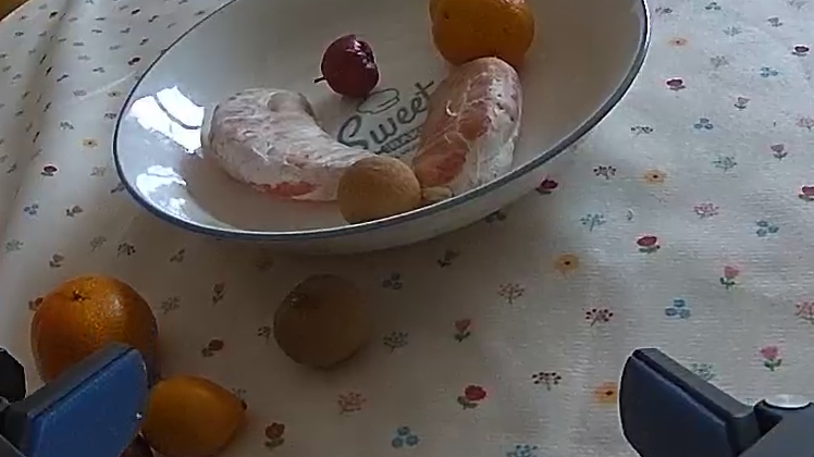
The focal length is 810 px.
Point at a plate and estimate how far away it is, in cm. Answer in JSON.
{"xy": [274, 32], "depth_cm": 37.4}
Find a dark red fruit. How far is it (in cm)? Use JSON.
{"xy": [346, 66], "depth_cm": 33.1}
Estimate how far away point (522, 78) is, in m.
0.31
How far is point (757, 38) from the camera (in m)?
0.31
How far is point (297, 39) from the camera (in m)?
0.37
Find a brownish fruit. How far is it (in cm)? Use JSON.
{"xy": [316, 326], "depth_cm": 22.7}
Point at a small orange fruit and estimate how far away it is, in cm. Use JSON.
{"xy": [93, 312], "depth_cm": 23.1}
